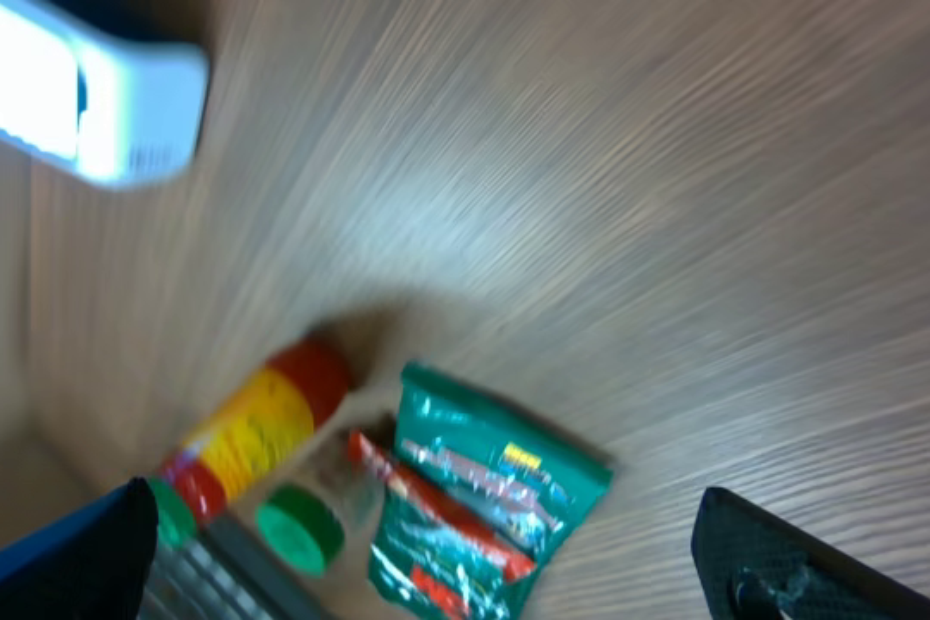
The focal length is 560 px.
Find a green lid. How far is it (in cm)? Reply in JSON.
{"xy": [298, 524], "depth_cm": 37.6}
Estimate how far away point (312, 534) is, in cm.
37.6
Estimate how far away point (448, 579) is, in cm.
44.3
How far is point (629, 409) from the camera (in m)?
0.295
